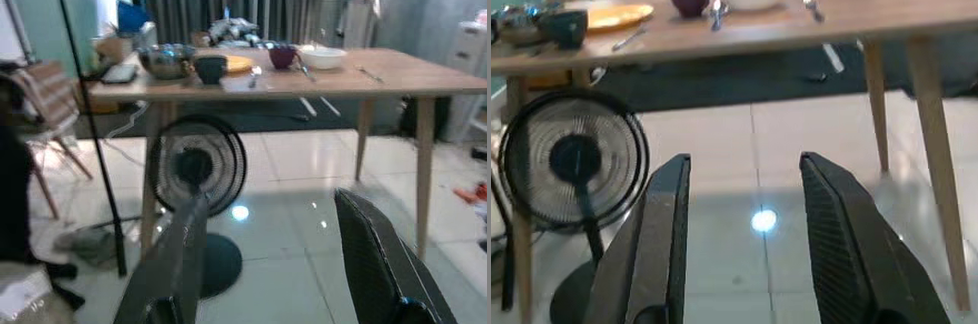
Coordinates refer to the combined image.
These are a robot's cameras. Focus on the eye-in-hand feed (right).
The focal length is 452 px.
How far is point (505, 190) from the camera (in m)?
0.949
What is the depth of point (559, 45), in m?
0.851
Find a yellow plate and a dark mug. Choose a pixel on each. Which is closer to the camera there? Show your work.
Yellow plate: pixel (610, 17), depth: about 99.1 cm
Dark mug: pixel (568, 25), depth: about 83.6 cm
Compare the depths: 83.6 < 99.1
Closer to the camera: dark mug
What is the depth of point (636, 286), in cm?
6.7
